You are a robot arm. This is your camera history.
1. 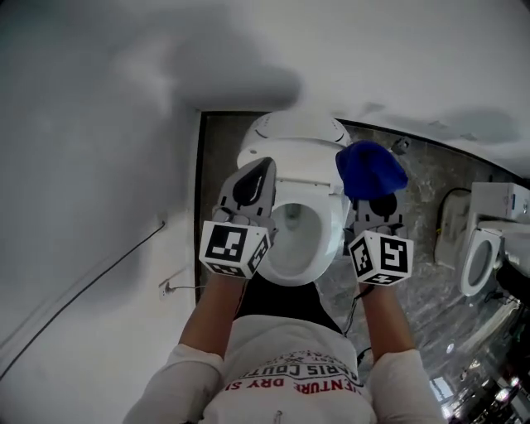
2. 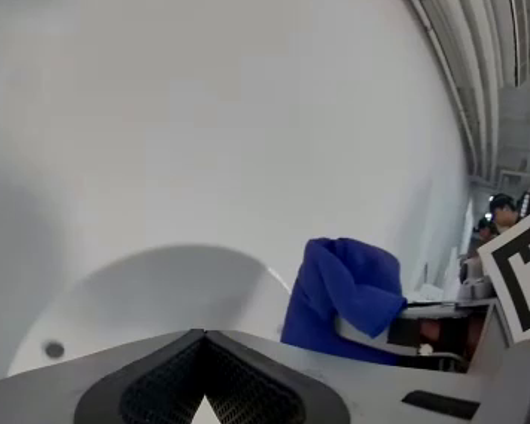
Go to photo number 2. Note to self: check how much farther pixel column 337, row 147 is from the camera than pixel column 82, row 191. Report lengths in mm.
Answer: 338 mm.
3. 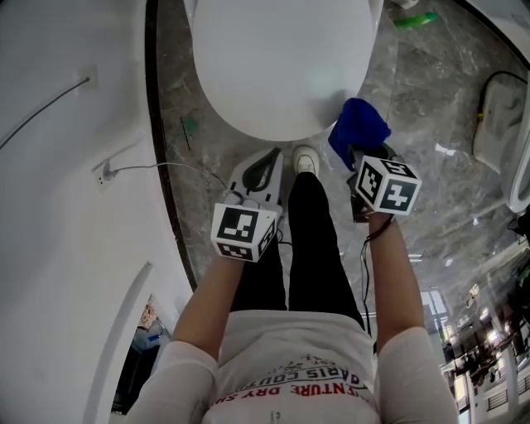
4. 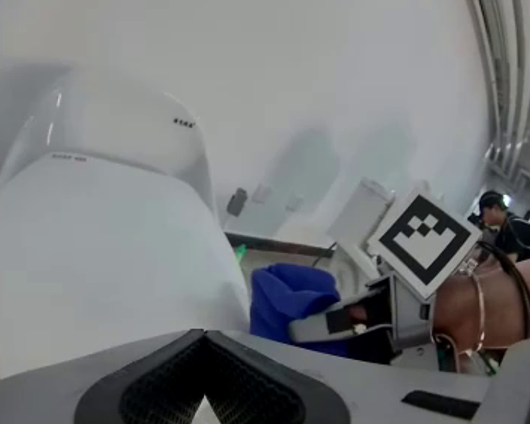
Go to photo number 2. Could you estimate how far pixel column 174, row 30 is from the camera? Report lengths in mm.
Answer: 342 mm.
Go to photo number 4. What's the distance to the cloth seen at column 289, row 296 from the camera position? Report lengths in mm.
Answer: 215 mm.
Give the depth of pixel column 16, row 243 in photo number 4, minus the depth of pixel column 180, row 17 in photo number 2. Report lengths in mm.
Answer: -196 mm.
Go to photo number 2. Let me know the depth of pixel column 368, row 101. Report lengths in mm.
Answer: 699 mm.
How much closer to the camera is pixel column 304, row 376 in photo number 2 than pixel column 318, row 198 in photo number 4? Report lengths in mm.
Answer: 1349 mm.
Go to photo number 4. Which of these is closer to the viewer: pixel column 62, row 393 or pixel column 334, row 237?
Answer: Pixel column 62, row 393.
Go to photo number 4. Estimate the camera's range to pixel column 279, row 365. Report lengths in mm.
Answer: 76 mm.
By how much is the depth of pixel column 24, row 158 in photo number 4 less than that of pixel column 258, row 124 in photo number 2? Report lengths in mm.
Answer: 238 mm.
